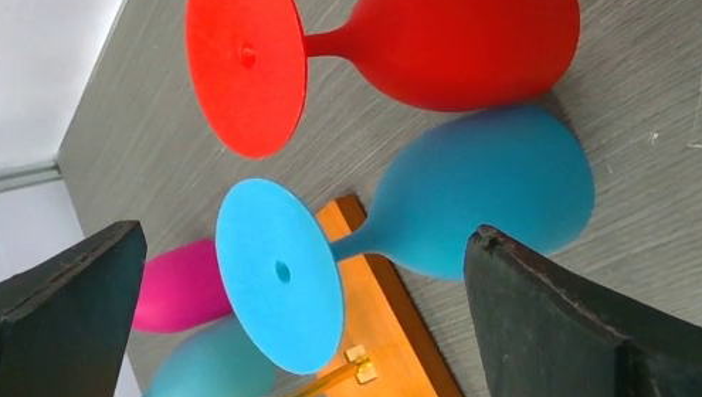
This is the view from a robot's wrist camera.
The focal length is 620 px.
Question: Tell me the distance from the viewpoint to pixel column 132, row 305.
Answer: 13.9 centimetres

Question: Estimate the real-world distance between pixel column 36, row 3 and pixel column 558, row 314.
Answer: 65.9 centimetres

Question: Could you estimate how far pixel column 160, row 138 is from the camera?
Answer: 63.9 centimetres

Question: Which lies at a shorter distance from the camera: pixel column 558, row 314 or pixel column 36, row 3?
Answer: pixel column 558, row 314

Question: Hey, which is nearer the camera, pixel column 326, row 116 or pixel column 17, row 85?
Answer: pixel column 326, row 116

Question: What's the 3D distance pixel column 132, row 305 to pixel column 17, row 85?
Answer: 71.5 centimetres

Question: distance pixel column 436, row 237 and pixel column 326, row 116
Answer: 19.8 centimetres

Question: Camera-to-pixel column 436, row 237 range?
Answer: 26.0 centimetres

